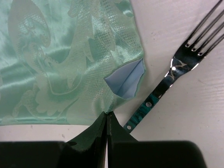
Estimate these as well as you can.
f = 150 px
<question>Side offset from my fingertips to the fork at (170,77)? (in inches) Digits only. Count right as positive.</question>
<answer>2.6</answer>
<question>Estimate the left/right move needed to align the gripper with the placemat at (62,54). (in inches) Digits only. Count right as positive.</question>
<answer>-2.4</answer>
<question>How far forward along the gripper's pointing direction does the placemat at (62,54) sit relative to the gripper's fingertips? (in inches) Digits only.</question>
<answer>3.5</answer>
<question>Let me know the depth of the fork at (170,77). (in inches) Digits only.</question>
<answer>6.2</answer>
